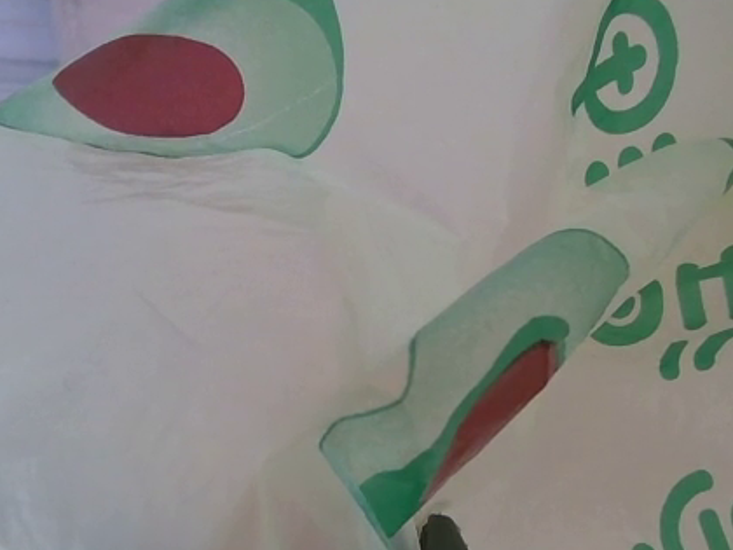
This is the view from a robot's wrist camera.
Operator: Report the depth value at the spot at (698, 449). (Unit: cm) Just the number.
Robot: 22.0
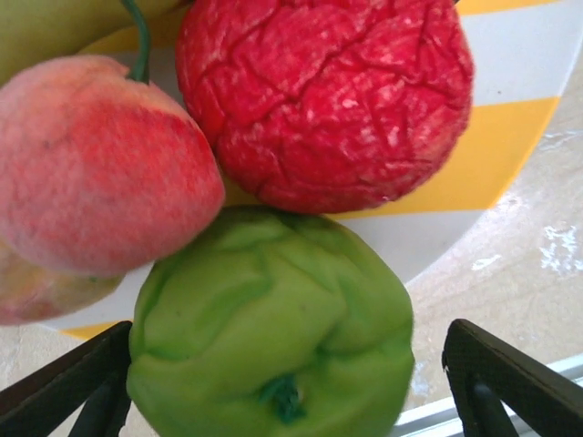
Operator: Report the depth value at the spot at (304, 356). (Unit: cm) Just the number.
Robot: 6.7
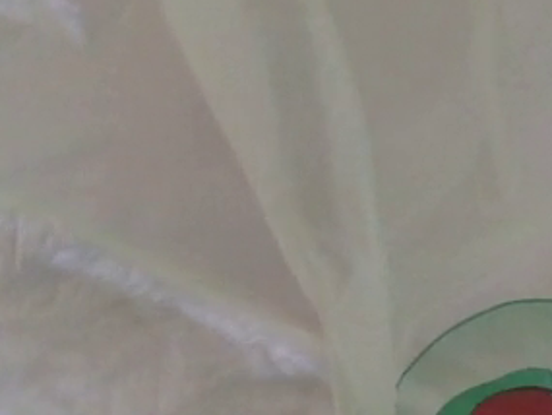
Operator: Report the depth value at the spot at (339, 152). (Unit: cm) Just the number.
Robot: 12.6
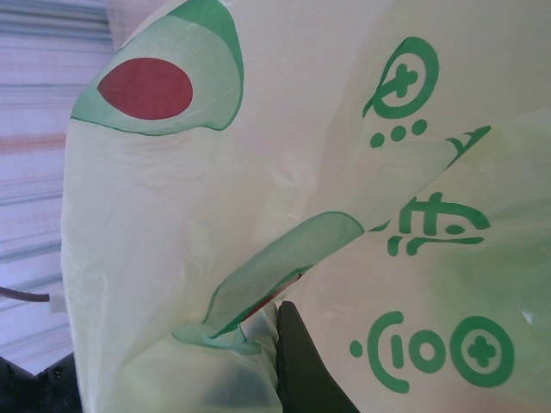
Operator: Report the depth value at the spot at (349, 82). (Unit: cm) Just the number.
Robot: 23.7
